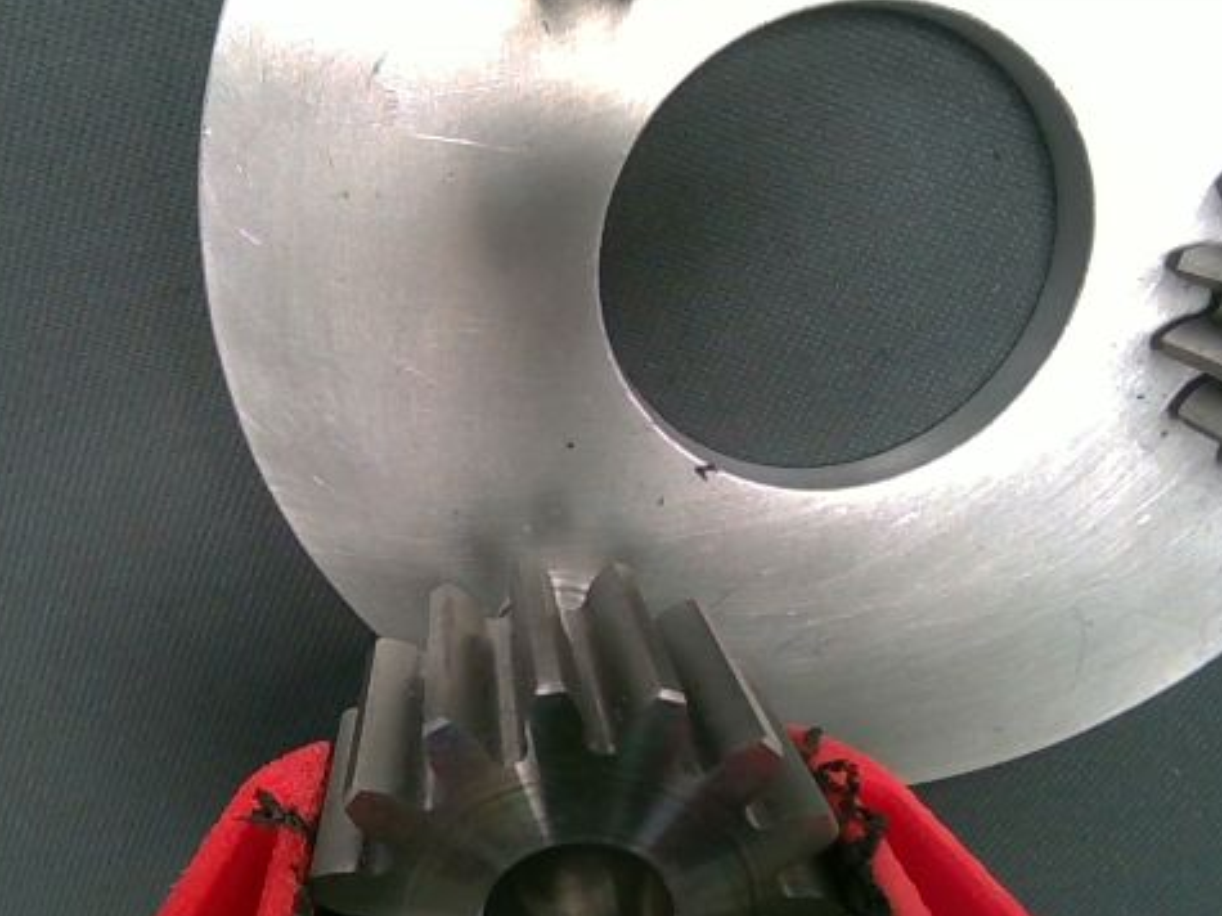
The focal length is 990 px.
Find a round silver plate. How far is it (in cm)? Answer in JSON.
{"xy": [407, 361], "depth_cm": 11.0}
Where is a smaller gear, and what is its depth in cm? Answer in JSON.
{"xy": [564, 906], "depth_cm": 8.1}
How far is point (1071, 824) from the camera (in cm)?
13.8
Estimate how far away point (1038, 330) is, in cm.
10.9
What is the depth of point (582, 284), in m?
0.106
